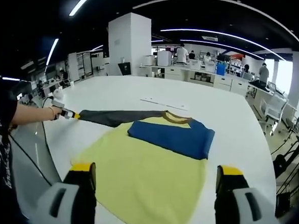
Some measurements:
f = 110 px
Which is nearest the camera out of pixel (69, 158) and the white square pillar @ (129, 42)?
pixel (69, 158)
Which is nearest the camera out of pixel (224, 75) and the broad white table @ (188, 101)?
the broad white table @ (188, 101)
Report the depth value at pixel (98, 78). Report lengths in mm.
about 1591 mm
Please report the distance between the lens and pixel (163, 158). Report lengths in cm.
about 28.1 cm
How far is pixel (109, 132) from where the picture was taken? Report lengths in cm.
about 38.7 cm
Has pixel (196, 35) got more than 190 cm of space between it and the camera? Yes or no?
yes
